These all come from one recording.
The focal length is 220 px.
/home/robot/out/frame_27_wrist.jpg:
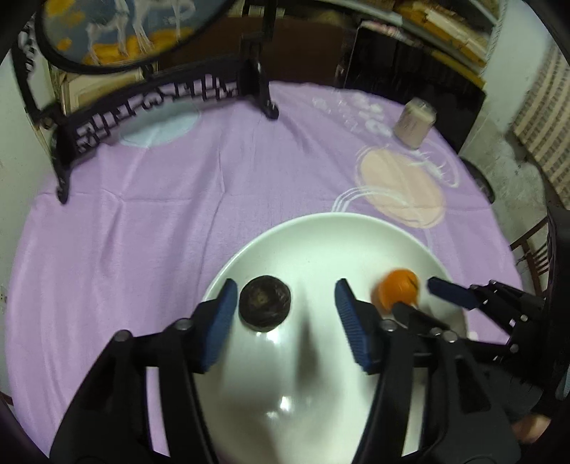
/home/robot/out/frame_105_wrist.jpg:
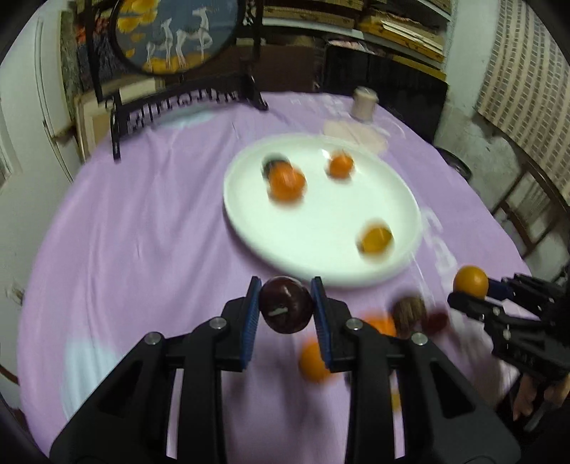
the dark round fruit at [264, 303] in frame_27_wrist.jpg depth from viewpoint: 152 mm
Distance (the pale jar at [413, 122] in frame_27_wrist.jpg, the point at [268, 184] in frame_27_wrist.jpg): 299 mm
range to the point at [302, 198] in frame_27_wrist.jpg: 248 mm
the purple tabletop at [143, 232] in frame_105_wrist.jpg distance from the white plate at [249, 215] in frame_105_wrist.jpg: 137 mm
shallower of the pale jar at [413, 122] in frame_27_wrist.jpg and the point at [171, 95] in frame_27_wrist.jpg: the point at [171, 95] in frame_27_wrist.jpg
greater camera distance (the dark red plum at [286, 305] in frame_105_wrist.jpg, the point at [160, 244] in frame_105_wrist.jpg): the point at [160, 244] in frame_105_wrist.jpg
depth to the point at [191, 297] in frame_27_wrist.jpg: 168 mm
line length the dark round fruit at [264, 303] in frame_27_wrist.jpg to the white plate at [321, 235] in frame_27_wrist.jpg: 80 mm
